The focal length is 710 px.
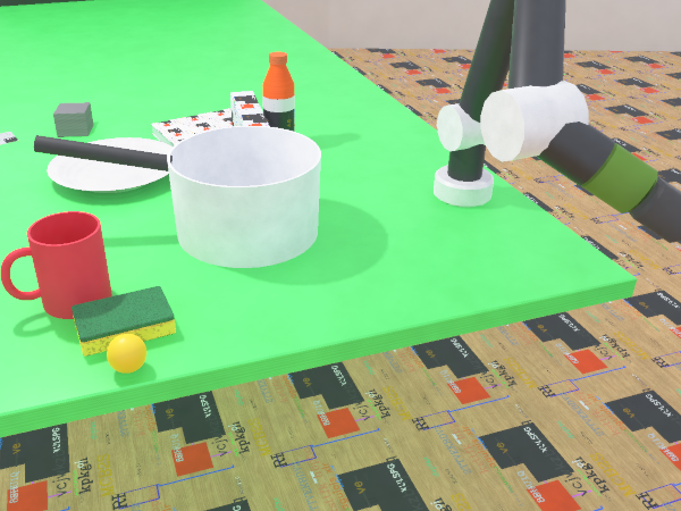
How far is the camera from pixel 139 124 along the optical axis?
1.31 meters

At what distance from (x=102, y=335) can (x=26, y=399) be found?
96 mm

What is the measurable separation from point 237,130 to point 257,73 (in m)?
0.64

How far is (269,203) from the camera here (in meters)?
0.85

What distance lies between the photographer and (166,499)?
4.756 feet

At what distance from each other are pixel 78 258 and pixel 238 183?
330 millimetres

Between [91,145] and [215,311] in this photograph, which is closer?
[215,311]

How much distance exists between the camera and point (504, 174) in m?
2.84

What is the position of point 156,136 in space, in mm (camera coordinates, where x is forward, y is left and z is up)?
(1256, 333, 214)

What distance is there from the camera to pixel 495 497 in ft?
4.88

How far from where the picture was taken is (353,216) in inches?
40.12

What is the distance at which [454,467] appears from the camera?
155.3 cm

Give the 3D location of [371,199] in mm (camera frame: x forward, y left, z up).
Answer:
(1066, -46, 85)

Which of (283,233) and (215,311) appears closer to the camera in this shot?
(215,311)

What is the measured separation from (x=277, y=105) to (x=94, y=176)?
0.32 meters

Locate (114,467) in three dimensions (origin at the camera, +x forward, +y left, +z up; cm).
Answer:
(151.4, 48.8, -45.6)

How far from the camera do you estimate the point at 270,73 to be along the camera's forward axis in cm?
113.8

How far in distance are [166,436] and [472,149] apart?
99.3cm

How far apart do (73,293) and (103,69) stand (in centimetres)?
97.7

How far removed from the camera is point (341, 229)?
98.4cm
